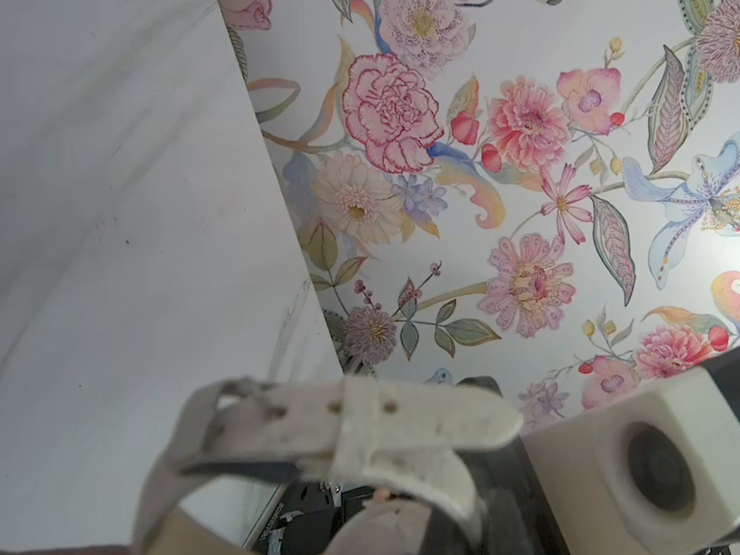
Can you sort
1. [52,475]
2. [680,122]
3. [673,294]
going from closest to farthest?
[52,475]
[680,122]
[673,294]

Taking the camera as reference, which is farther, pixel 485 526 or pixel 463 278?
pixel 463 278

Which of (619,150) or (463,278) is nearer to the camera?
(619,150)

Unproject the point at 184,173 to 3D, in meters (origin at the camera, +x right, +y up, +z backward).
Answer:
(-0.162, 0.092, -0.507)

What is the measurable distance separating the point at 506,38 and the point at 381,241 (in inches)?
12.45

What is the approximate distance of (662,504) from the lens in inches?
4.17

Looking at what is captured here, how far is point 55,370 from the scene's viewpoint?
0.363 metres

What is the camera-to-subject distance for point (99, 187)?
1.379 feet

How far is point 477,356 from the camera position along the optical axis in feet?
2.454

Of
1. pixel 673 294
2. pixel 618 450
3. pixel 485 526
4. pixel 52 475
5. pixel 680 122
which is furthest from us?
pixel 673 294

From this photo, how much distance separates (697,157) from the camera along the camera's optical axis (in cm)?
58.0

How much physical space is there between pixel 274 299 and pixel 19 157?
0.276 m

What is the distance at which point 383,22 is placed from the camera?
64.7 cm

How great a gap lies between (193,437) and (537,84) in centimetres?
63.5

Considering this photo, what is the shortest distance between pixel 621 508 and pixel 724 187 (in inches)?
25.76

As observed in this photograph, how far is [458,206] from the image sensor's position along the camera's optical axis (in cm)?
68.9

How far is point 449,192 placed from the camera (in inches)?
27.03

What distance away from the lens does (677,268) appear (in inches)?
24.73

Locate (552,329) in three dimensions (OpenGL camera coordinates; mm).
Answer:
(274, -74, -704)

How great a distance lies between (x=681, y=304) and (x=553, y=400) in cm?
23.8

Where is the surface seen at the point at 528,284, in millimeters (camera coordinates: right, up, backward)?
(234, -10, -695)

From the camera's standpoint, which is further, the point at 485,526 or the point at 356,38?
the point at 356,38

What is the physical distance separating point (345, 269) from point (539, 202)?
0.979 ft
